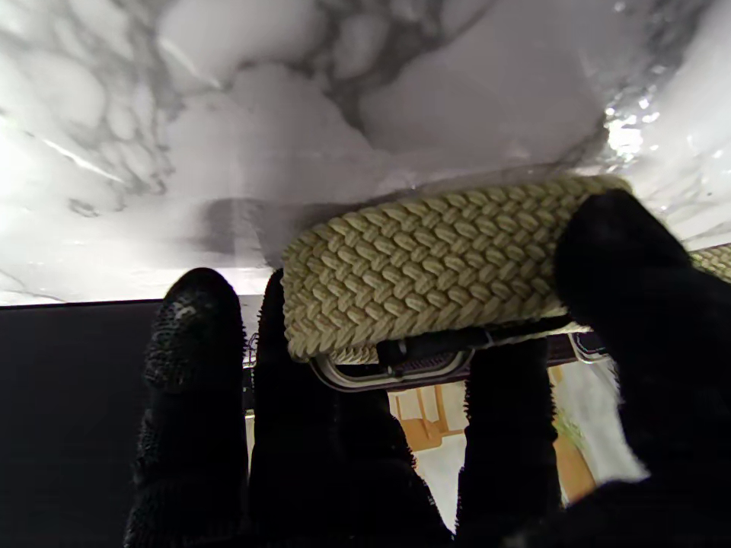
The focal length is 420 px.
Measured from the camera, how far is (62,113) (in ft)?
0.219

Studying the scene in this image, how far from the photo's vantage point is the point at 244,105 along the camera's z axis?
7.0 centimetres

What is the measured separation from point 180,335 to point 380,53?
0.232 ft

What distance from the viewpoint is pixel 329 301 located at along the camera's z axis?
8.9cm

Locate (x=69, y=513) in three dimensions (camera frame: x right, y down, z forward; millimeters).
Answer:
(-87, 71, 125)

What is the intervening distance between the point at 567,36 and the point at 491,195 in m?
0.031

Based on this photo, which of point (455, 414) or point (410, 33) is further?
point (455, 414)

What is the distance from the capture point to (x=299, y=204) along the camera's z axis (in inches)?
4.05

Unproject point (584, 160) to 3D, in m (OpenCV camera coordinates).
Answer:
(0.055, -0.029, 0.102)

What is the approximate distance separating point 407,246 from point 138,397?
110 millimetres

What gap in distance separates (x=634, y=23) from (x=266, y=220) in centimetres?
8.5

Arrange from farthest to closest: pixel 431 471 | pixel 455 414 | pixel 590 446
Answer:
1. pixel 590 446
2. pixel 455 414
3. pixel 431 471

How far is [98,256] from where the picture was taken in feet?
0.378

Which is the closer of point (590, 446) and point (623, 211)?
point (623, 211)

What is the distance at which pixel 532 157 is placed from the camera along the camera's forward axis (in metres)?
0.097

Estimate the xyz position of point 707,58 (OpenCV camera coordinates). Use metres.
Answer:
(0.062, -0.040, 0.072)

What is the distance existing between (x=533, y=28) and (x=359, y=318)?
0.059m

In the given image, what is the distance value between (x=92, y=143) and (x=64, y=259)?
5.6 centimetres

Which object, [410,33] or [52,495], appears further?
[52,495]

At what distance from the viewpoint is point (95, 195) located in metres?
0.088

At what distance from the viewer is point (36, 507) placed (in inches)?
4.86

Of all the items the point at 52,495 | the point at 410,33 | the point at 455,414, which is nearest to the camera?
the point at 410,33

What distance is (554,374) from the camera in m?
1.138
